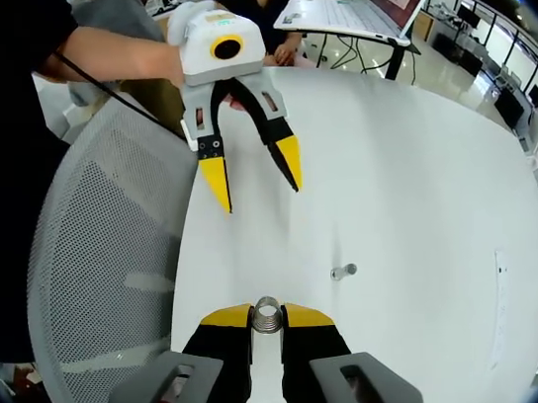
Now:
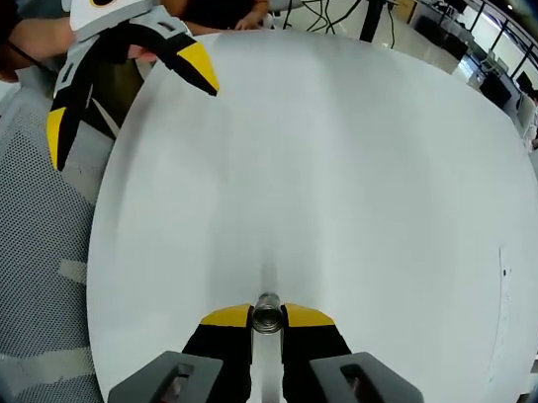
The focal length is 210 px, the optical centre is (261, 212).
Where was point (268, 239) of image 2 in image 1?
[334, 232]
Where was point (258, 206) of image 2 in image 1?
[326, 211]
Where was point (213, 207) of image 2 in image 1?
[296, 210]
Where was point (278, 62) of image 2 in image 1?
[328, 101]
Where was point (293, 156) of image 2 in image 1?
[346, 178]
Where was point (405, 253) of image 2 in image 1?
[419, 245]
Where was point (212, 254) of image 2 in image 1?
[297, 241]
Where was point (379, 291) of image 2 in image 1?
[402, 269]
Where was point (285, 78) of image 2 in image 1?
[335, 116]
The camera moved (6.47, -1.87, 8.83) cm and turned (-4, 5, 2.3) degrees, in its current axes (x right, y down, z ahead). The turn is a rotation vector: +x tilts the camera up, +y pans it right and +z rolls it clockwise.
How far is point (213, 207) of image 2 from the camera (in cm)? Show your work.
Same point in image 1: (296, 210)
Lens distortion: small
Corrected for the turn = (296, 210) rotated by (4, -5, -2.3) degrees = (277, 194)
Shift in x = 277 - 213 = 64 px
Pixels from centre = 277 - 261 = 16 px
Depth = (focal length * move right - pixels from centre * move ahead) / shift = (210 * 6.47 - 16 * 8.83) / 64 = (1358.7 - 141.28) / 64 = 1217.42 / 64 = 19.0 cm
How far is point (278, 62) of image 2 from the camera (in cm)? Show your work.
Same point in image 1: (328, 101)
Lens distortion: too large to triangulate
Estimated depth: about 25.4 cm
